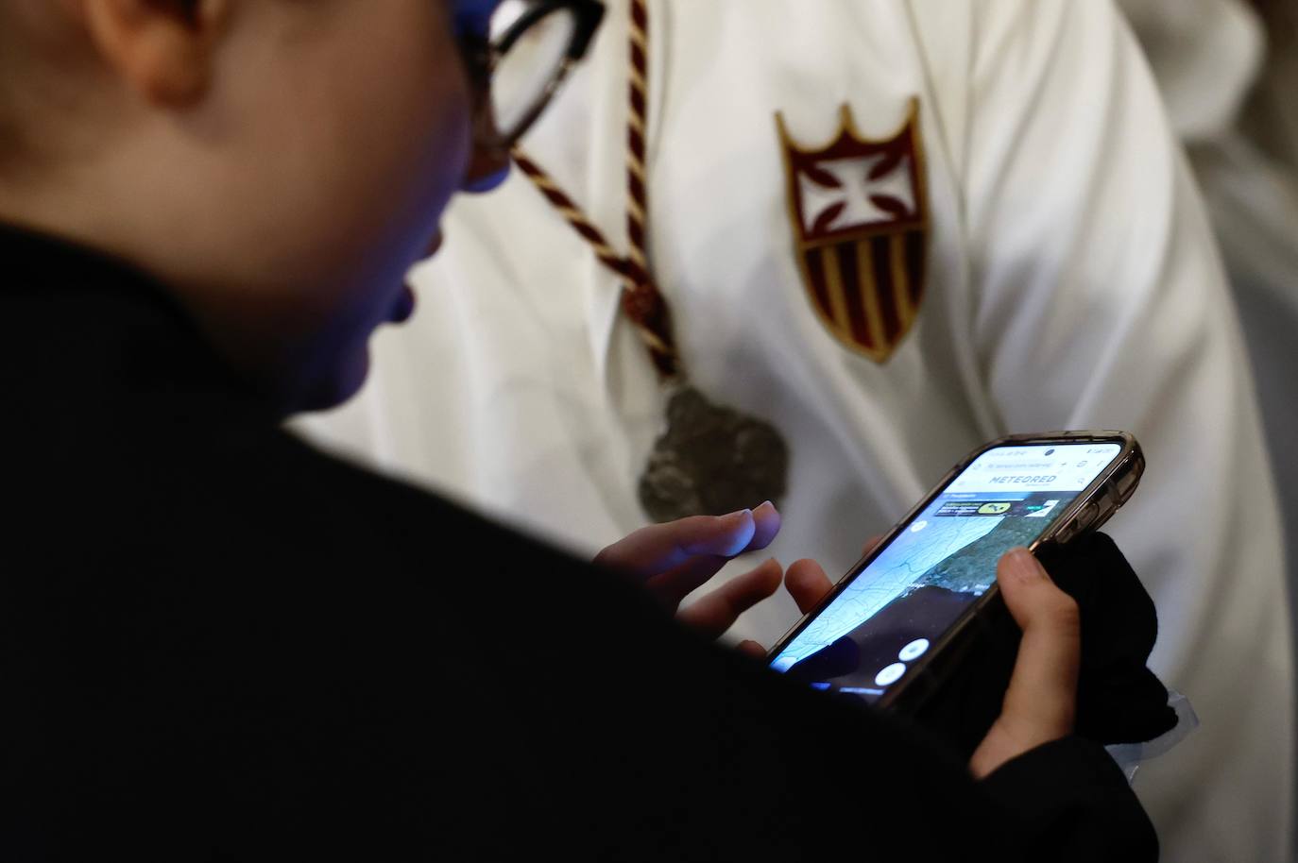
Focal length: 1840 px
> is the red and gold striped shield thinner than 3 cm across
No
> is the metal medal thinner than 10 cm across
Yes
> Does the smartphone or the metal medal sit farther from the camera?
metal medal
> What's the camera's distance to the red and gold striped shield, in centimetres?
77.1
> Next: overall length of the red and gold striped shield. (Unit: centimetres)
10.8
